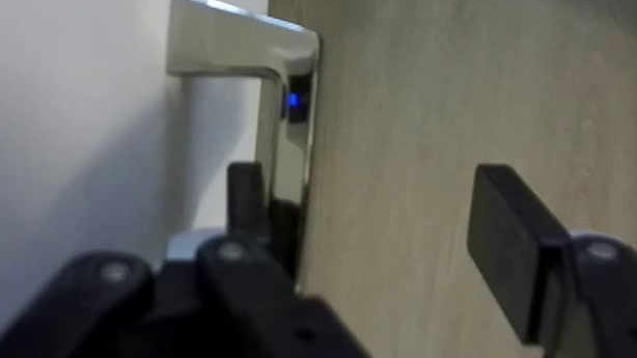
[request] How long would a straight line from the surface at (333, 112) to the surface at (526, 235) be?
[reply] 0.831 metres.
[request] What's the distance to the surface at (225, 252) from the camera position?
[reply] 0.124 metres.
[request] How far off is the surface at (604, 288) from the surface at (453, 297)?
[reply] 0.862 metres.
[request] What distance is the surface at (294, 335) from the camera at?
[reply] 0.098 metres.
